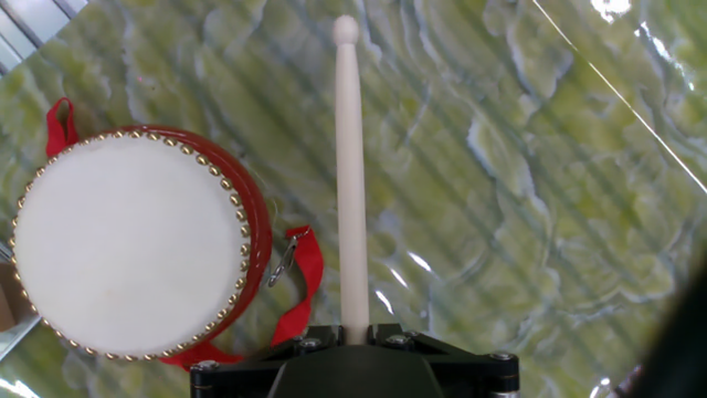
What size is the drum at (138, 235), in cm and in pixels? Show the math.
Actual size: about 16.4 cm
Edge pixels: (98, 135), (184, 350)
Size in pixels = sqrt((184 - 98)^2 + (350 - 135)^2) = 232 px
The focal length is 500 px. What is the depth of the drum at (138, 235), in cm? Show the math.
Depth = focal length * actual size / size in pixels = 500 * 16.4 / 232 = 35.3 cm
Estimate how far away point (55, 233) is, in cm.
34.9
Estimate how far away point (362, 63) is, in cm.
46.9
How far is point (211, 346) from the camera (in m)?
0.467
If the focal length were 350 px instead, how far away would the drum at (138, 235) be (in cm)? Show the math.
Depth = focal length * actual size / size in pixels = 350 * 16.4 / 232 = 24.7 cm
